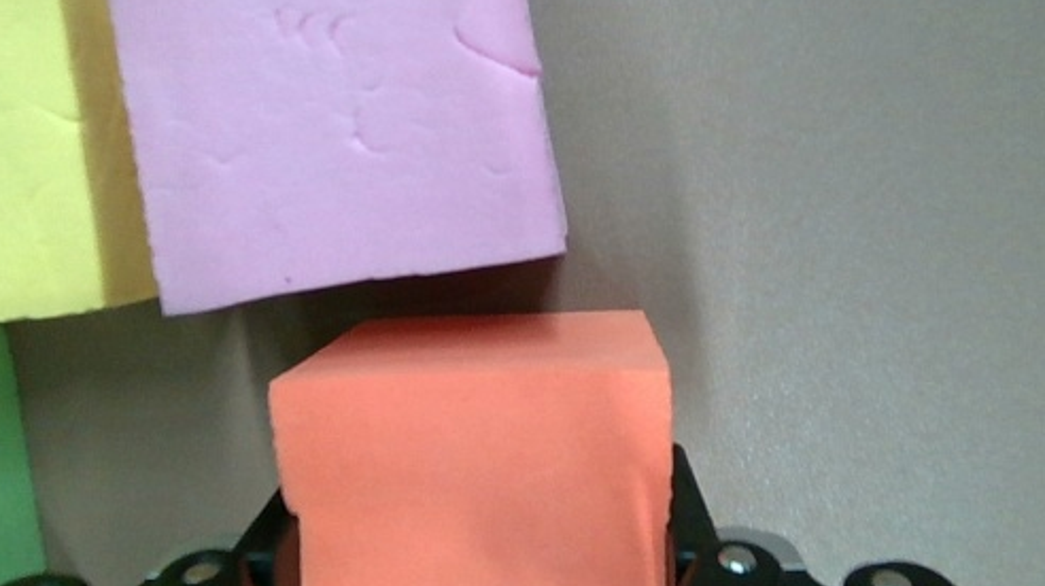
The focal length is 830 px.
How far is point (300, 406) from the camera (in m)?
0.120
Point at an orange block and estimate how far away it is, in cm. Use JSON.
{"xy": [474, 463], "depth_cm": 12.0}
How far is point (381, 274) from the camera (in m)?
0.126
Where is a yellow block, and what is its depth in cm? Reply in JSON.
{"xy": [3, 204], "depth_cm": 12.7}
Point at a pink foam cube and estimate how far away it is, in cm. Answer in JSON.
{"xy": [328, 62], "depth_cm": 12.7}
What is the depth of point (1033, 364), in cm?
17.9
